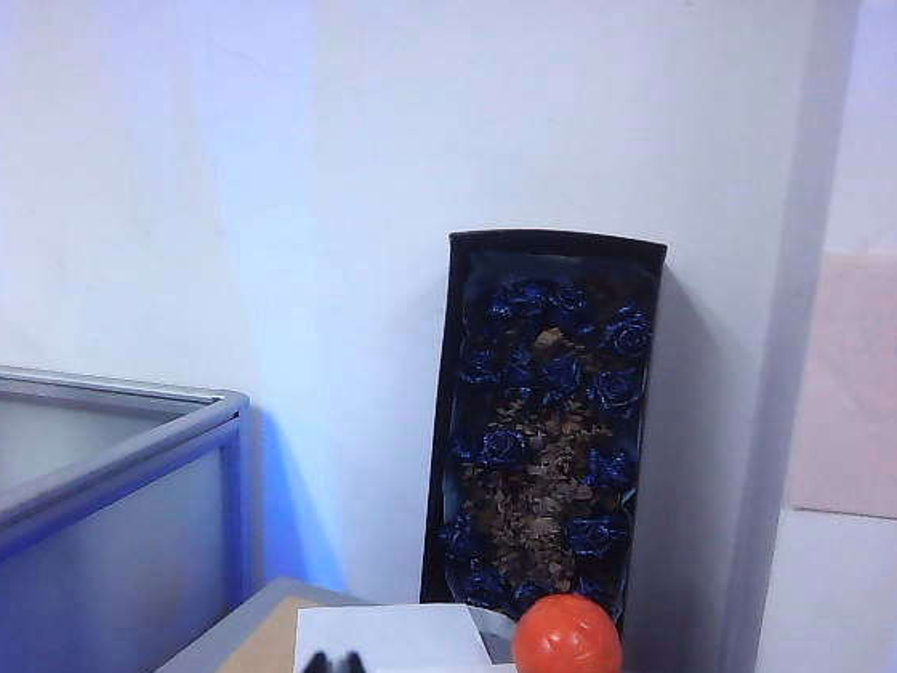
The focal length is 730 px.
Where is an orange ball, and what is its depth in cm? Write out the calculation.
Pixel: (569, 649)
Opposite edges: (511, 651), (623, 651)
Size in the image = 623 - 511 = 112 px
Physical size ≈ 7.7 cm
Distance from the camera = focal length * physical size / size in the image = 730 * 7.7 / 112 = 50.2 cm
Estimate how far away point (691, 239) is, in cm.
76.9
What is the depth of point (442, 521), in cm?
78.4
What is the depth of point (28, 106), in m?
1.00
